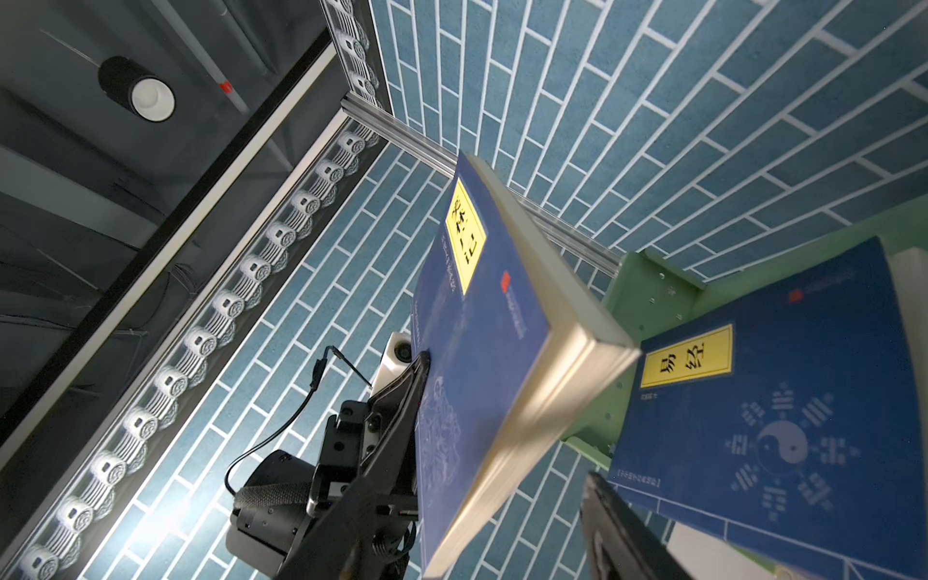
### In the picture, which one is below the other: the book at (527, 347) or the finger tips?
The finger tips appear below the book at (527, 347) in the picture.

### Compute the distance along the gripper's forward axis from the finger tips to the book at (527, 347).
Roughly 2.0cm ahead of the tips.

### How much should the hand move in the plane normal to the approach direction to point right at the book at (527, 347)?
Needs 1.8cm right and 3.3cm up to point at the book at (527, 347).

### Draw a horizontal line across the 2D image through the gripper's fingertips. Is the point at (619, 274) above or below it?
The point at (619, 274) appears above the gripper's fingertips in the 2D image.

